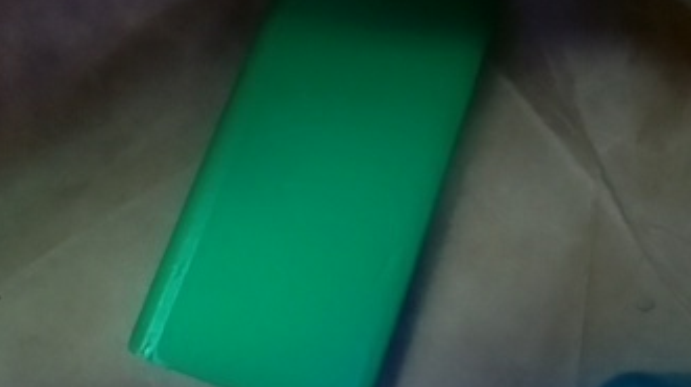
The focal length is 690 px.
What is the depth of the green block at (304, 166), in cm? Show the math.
Physical span ≈ 3.0 cm
Opposite edges: (216, 134), (432, 212)
Span in the image = √((432 - 216)² + (212 - 134)²) = 230 px
Depth = focal length × physical span / span in the image = 690 × 3.0 / 230 = 9.0 cm
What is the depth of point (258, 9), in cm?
10.9
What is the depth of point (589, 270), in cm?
9.9
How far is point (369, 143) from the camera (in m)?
0.090
